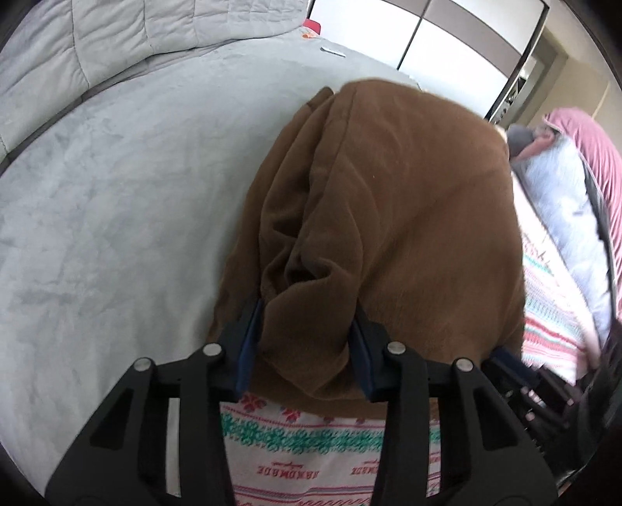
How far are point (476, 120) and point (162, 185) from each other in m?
0.339

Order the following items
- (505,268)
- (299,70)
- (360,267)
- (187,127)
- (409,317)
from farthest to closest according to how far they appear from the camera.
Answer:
(299,70) → (187,127) → (505,268) → (409,317) → (360,267)

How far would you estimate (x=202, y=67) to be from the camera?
33.6 centimetres

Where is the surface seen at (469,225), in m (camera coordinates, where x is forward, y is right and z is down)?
(0.146, 0.125, -0.015)

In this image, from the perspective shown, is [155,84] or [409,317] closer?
[409,317]

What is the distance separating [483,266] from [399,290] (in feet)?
0.271

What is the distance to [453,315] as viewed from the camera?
0.416 ft

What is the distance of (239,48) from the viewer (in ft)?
1.447

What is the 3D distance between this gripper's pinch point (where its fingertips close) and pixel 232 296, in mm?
49

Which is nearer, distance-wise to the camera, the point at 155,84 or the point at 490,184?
the point at 490,184

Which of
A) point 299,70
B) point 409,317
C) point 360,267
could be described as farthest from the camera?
point 299,70

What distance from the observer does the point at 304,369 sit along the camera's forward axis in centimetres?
9.7

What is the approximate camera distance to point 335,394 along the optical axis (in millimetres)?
106

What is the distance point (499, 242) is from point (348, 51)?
3.646ft

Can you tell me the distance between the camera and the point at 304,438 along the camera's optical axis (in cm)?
12.0

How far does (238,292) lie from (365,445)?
0.146 m

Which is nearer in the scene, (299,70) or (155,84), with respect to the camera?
(155,84)

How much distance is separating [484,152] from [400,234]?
146 mm

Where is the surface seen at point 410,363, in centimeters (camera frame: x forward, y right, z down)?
(6.6, 3.6, 3.9)

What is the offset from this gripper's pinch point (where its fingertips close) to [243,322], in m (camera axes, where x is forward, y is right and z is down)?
(-0.038, -0.024, -0.004)

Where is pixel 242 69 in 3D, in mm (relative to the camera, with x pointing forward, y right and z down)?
(379, -121, -360)

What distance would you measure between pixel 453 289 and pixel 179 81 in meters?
0.462

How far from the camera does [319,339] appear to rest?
9.6 centimetres

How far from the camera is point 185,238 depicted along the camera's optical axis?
178mm

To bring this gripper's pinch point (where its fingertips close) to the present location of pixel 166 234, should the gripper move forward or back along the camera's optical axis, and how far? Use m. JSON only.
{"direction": "forward", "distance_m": 0.044}

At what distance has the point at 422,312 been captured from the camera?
0.408ft

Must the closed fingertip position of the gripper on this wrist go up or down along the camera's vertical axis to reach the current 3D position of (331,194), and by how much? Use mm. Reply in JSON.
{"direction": "up", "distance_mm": 61}
